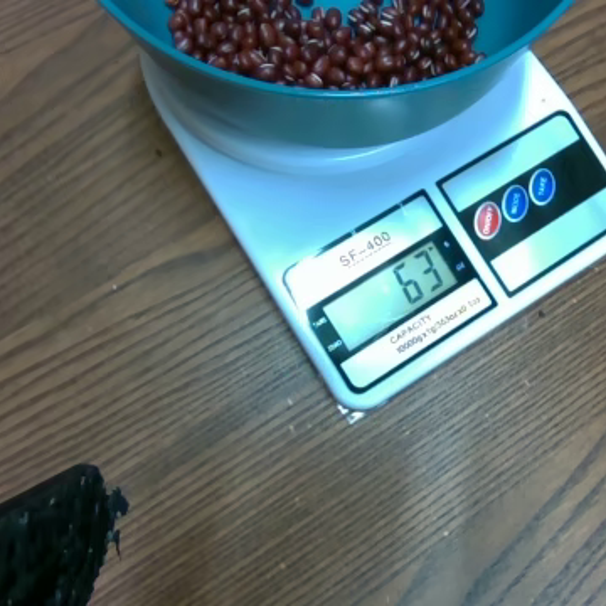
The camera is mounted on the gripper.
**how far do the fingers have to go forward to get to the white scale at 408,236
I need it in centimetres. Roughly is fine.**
14 cm

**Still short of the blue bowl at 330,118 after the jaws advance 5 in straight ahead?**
Nope

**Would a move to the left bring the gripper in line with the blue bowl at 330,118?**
Yep

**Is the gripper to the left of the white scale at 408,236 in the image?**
Yep

